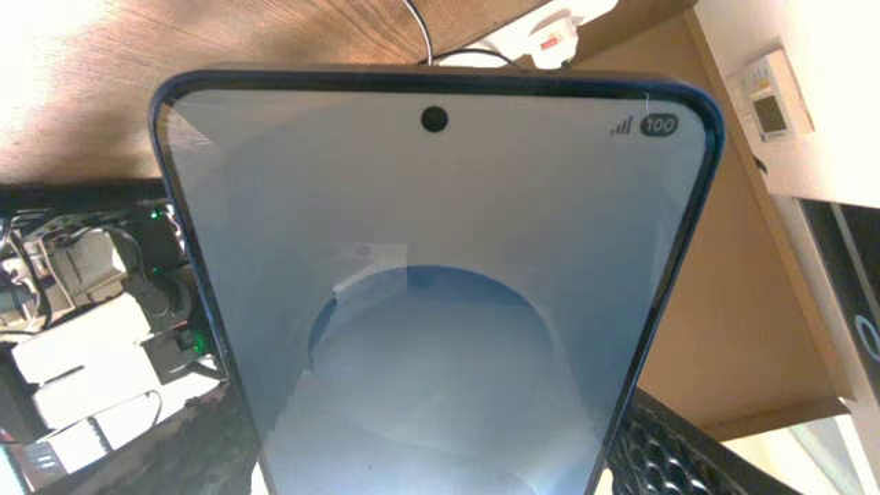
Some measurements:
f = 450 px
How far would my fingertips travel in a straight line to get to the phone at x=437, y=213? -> Around 47 mm to the phone at x=437, y=213.
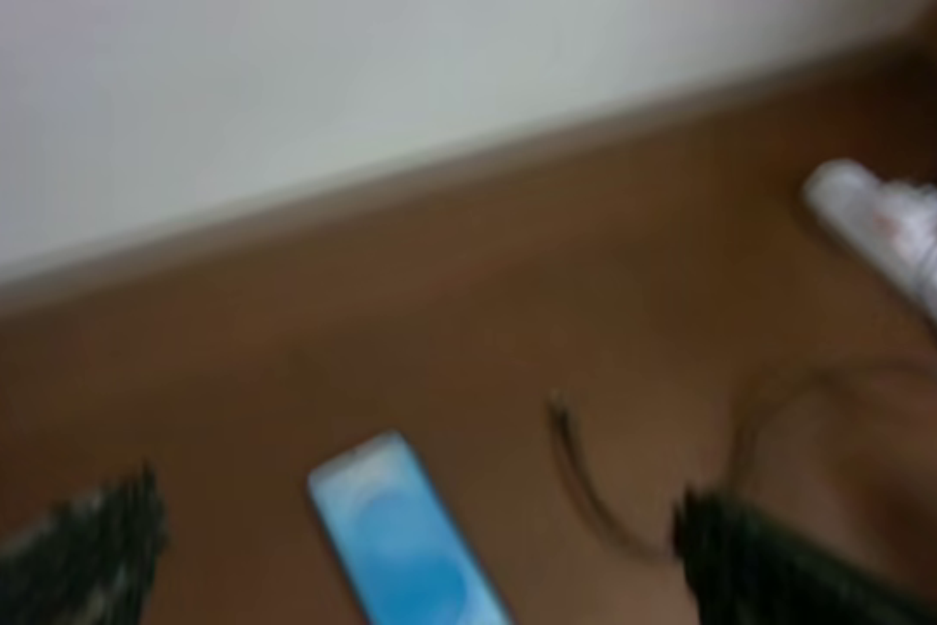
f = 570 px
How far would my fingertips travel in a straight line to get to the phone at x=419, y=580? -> Around 305 mm to the phone at x=419, y=580.
